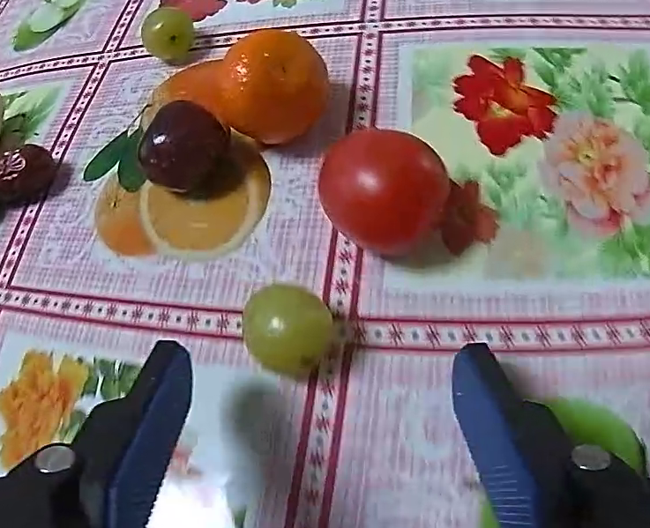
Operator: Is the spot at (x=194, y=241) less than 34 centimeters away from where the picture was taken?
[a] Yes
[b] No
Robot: a
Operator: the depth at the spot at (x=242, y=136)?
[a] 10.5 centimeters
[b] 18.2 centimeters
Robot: b
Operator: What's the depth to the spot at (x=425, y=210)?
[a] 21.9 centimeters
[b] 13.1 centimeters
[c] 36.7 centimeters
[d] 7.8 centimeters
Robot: b
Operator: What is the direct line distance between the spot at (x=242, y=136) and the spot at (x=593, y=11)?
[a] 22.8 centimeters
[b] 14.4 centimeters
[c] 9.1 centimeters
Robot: b
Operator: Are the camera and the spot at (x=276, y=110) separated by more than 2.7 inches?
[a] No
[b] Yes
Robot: b
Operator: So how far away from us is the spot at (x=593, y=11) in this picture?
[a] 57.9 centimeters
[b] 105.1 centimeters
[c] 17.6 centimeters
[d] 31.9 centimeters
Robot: c
